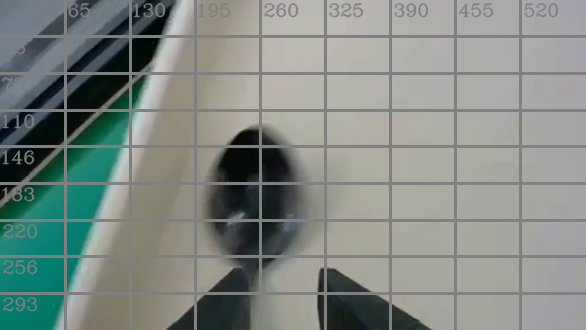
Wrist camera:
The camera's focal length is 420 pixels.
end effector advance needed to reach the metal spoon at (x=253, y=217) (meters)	0.07
